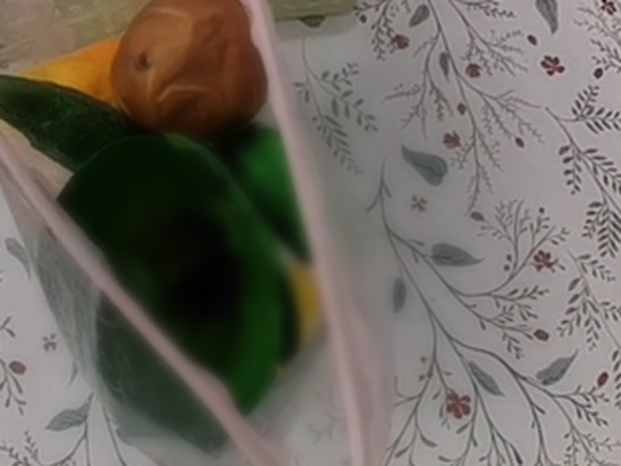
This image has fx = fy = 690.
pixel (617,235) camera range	42.5 cm
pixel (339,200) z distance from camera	42.0 cm
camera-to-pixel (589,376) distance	39.9 cm
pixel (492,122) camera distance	44.0 cm
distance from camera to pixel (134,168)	21.1 cm
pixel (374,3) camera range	45.9 cm
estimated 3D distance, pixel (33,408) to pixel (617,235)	38.4 cm
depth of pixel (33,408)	37.6 cm
